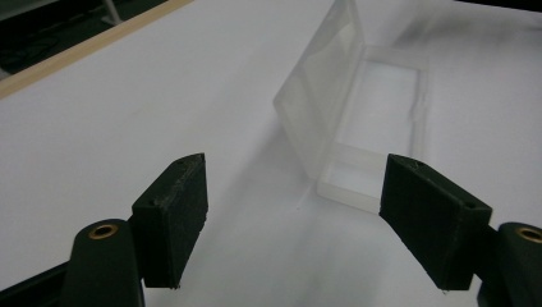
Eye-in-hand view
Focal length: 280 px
- range to the point at (35, 115): 300 mm.
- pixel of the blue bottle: Blue bottle not visible.
- the case distance from viewpoint: 276 mm.
